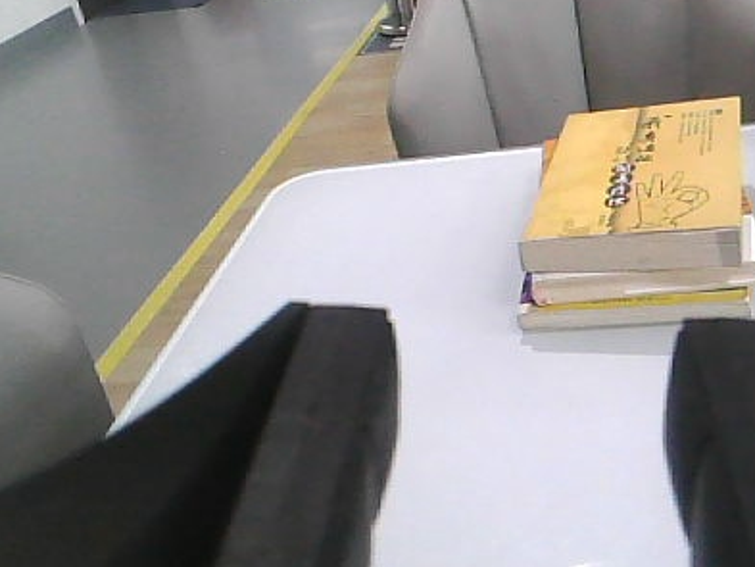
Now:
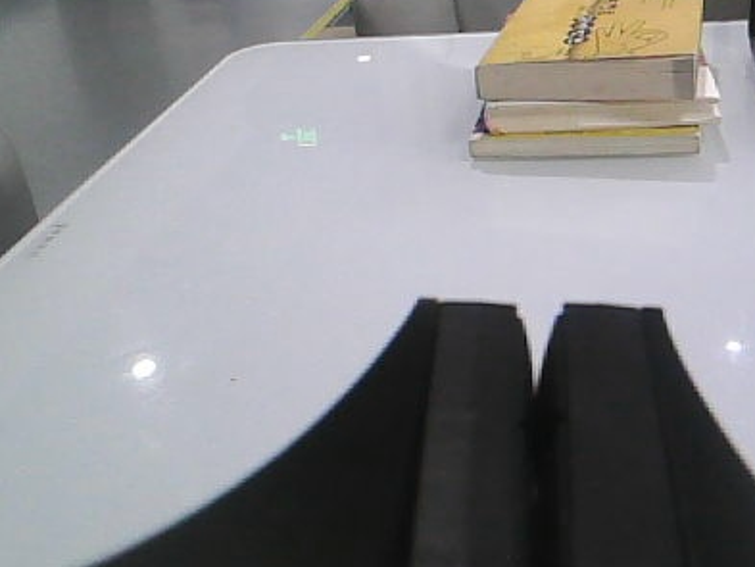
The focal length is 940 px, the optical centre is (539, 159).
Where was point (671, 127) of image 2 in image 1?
[719, 290]
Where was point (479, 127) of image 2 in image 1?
[525, 296]
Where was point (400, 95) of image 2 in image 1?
[444, 239]
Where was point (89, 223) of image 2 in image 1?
hidden
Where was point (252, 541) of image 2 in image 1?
on the gripper
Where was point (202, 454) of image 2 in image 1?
out of view
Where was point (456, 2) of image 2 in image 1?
[489, 92]
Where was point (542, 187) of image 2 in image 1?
[595, 367]
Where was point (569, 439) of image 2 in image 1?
on the gripper
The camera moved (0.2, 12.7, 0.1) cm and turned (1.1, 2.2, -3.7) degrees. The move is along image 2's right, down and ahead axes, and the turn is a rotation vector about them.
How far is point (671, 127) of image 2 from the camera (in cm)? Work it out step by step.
In image 1: (719, 290)
Lens distortion: small
Corrected for the turn = (719, 290) rotated by (-1.1, -2.2, 3.7) degrees = (673, 318)
Parallax in y = 318 − 127 = 191 px
Pixels from centre = 318 − 159 = 159 px
Depth = (focal length × move down − pixels from centre × move ahead) ÷ parallax = (940 × 12.7 − 159 × 0.1) ÷ 191 = (11938 − 15.9) ÷ 191 = 11922.1 ÷ 191 = 62.4 cm
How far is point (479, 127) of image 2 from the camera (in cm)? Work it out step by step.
In image 1: (525, 296)
Lens distortion: small
Corrected for the turn = (525, 296) rotated by (-1.1, -2.2, 3.7) degrees = (479, 312)
Parallax in y = 312 − 127 = 185 px
Pixels from centre = 312 − 159 = 153 px
Depth = (focal length × move down − pixels from centre × move ahead) ÷ parallax = (940 × 12.7 − 153 × 0.1) ÷ 185 = (11938 − 15.3) ÷ 185 = 11922.7 ÷ 185 = 64.4 cm
